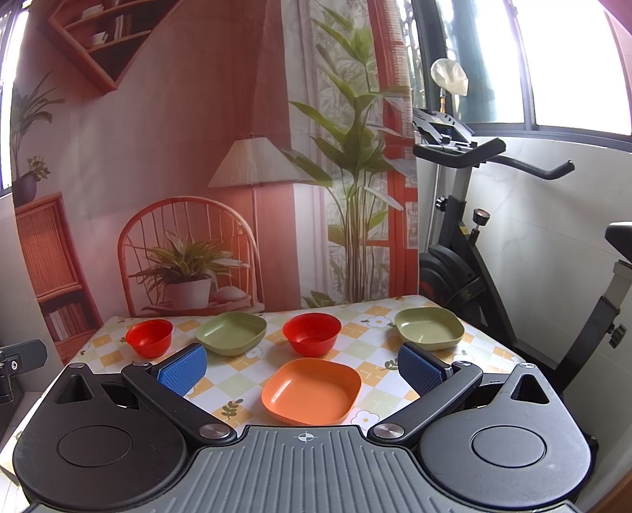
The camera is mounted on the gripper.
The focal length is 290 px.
Prompt: Say which is more distant from the camera: the surface at (373, 361) or the surface at (514, 281).
Response: the surface at (514, 281)

Prompt: How far is the surface at (373, 361) from the surface at (116, 346)?
Response: 606 millimeters

Prompt: Using depth, how far is the surface at (365, 60) from the surface at (402, 234)?
Response: 560 millimeters

Prompt: What's the camera depth reading for the surface at (341, 144)?
Response: 774 millimeters

Prompt: Compute the depth of the surface at (116, 346) in camera coordinates.
Response: 622 millimeters

Prompt: please estimate depth for the surface at (365, 60)
Response: 695 millimeters

Prompt: Please tell me the depth of the surface at (402, 234) as seen from the camera.
Response: 887 millimeters

Prompt: I'm checking: the surface at (332, 440) further than 70 millimeters from the camera? (yes/no)
Response: no

